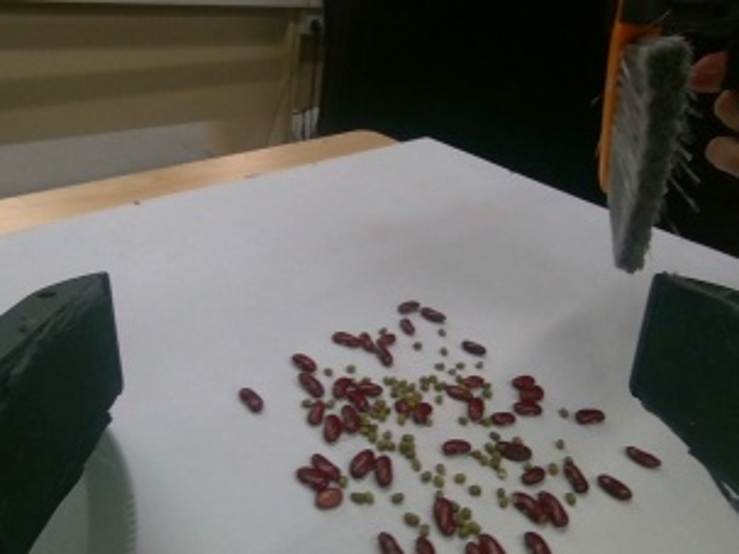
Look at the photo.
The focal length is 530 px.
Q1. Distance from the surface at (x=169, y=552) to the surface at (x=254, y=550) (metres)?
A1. 0.033 m

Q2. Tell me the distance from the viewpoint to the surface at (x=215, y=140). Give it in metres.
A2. 1.686 m

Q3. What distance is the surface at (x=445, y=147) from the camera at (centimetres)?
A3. 67.2 cm

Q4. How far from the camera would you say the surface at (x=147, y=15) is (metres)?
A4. 1.390 m

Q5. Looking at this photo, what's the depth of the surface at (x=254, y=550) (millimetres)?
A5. 203 mm

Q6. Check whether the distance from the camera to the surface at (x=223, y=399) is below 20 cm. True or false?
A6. False

